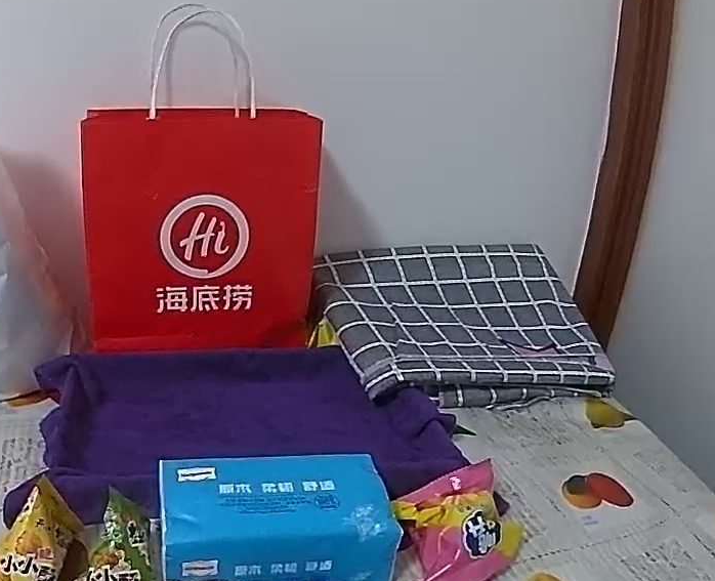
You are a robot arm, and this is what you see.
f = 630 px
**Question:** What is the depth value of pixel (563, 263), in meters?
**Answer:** Approx. 0.904 meters.

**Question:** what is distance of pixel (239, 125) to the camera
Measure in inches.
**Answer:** Approx. 22.1 inches.

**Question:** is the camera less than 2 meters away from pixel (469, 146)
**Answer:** Yes.

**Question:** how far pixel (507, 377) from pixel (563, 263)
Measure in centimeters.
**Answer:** Approx. 32.2 centimeters.

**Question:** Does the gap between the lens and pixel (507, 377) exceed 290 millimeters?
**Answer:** Yes.

